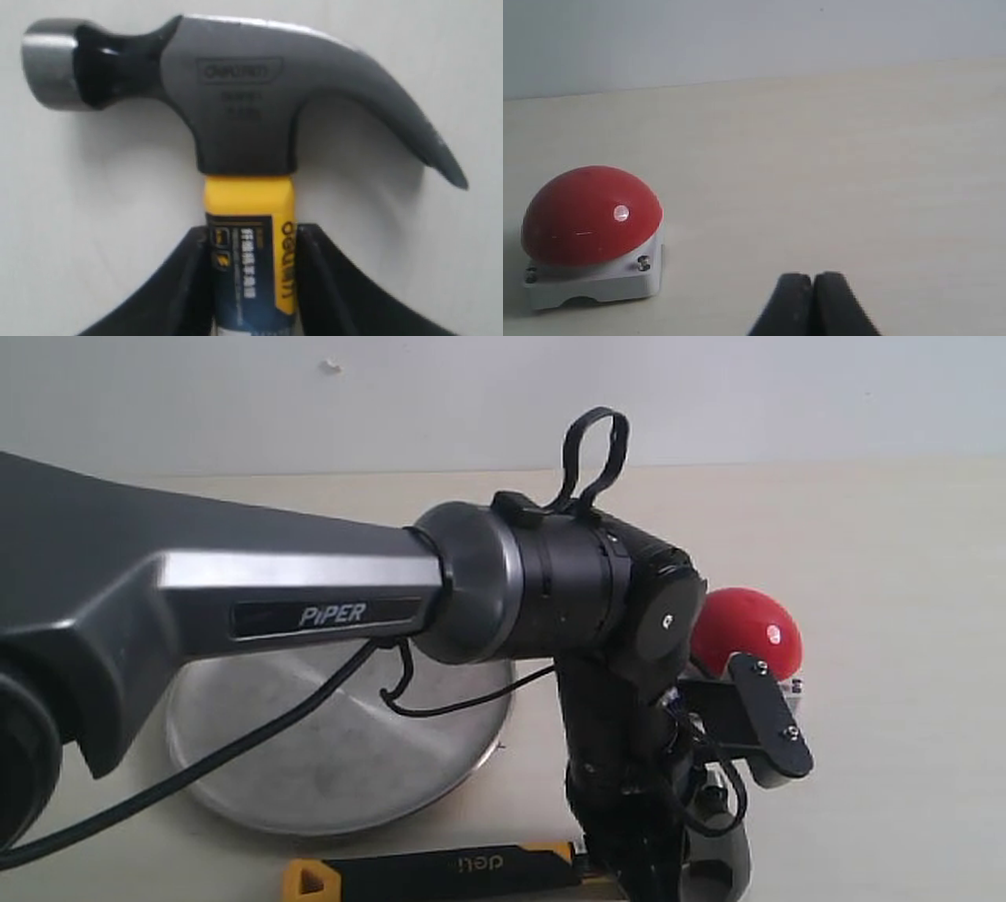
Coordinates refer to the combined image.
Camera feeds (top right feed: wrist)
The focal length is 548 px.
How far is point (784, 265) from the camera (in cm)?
40.6
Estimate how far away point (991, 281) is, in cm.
38.5
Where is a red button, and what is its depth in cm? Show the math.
Location: (591, 213)
Opposite edges: (583, 166), (599, 302)
Span in pixels = √((599 - 583)² + (302 - 166)²) = 137 px
True span ≈ 9.2 cm
Depth = focal length · true span / span in pixels = 548 · 9.2 / 137 = 36.8 cm
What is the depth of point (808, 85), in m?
0.676
